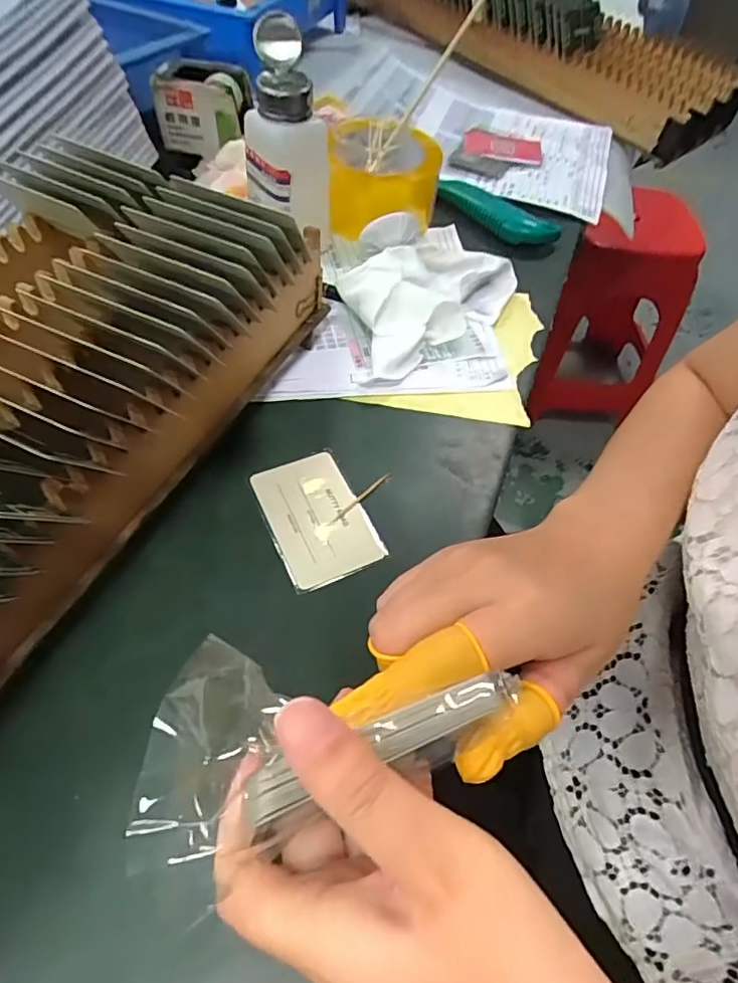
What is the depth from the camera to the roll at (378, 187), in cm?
49.6
